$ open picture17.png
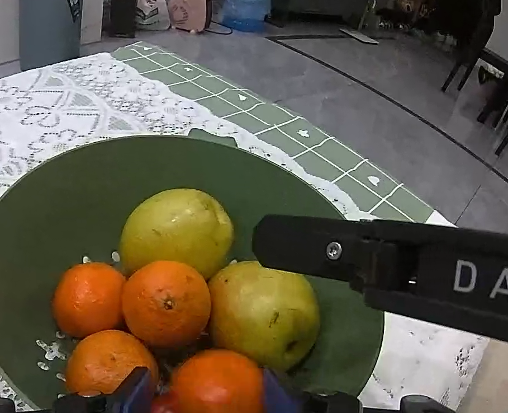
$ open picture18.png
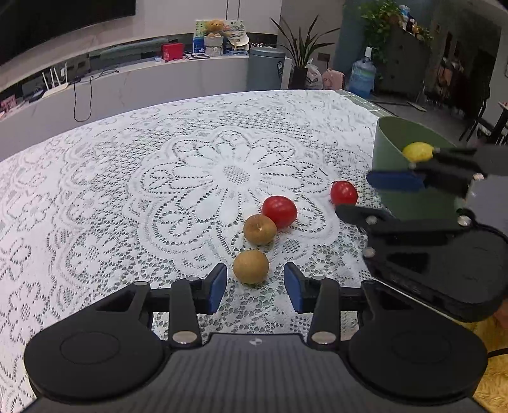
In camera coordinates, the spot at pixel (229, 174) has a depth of 11 inches.
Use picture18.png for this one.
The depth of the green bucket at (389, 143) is 8 inches.
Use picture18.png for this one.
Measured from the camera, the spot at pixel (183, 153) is 12 inches away.
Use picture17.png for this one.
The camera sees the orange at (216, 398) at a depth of 5 inches.
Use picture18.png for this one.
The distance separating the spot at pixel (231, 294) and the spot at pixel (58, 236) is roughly 8 inches.
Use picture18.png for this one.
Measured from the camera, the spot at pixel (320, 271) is 8 inches away.
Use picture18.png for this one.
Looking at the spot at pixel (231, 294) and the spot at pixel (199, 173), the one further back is the spot at pixel (199, 173).
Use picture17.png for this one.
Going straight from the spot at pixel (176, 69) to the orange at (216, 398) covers 20 inches.
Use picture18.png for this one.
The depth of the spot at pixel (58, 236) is 7 inches.
